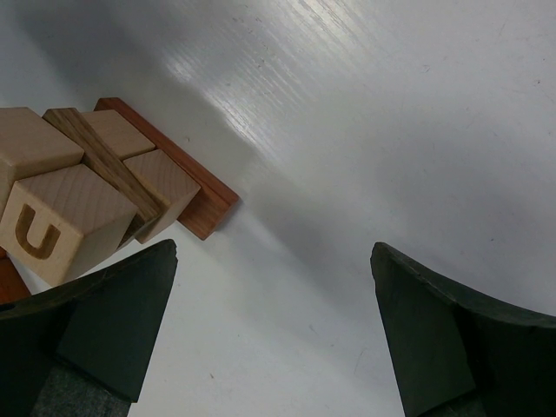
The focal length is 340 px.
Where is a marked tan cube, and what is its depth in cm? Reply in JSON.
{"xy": [66, 221], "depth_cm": 11.1}
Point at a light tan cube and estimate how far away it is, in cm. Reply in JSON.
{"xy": [118, 134], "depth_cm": 16.2}
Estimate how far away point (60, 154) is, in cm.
12.4
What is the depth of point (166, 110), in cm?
18.5
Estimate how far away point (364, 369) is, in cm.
20.9
